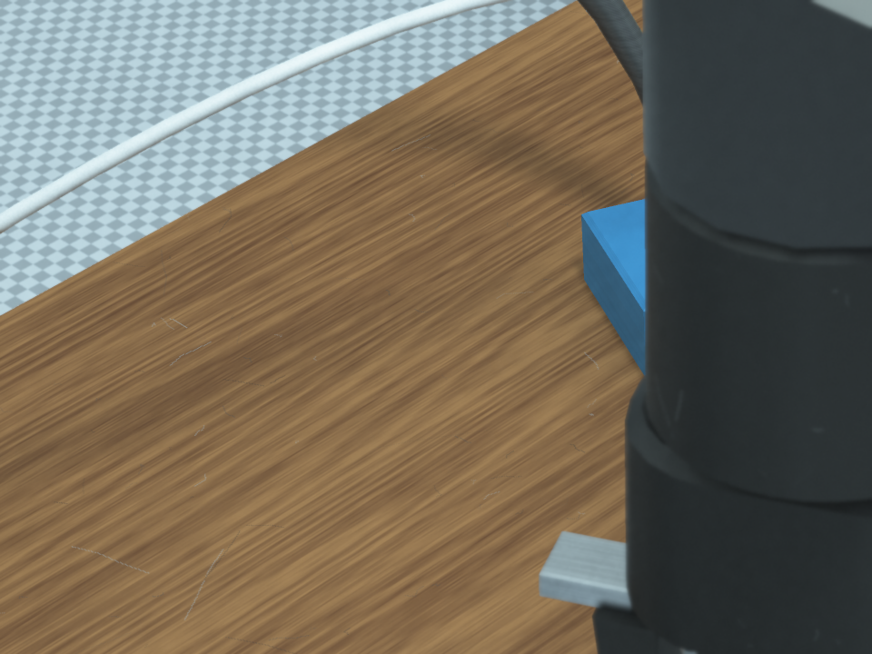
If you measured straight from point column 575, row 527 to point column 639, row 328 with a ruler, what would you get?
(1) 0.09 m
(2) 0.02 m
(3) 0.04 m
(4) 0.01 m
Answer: (1) 0.09 m
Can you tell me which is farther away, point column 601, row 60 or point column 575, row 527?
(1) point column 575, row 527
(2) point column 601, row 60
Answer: (2) point column 601, row 60
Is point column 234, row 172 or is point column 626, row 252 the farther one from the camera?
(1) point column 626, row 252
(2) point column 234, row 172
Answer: (2) point column 234, row 172
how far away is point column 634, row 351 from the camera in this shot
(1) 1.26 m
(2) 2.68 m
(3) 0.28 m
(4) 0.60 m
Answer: (1) 1.26 m
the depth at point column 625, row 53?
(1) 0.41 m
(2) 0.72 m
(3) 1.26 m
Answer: (3) 1.26 m
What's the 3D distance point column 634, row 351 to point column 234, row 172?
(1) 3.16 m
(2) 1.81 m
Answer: (2) 1.81 m
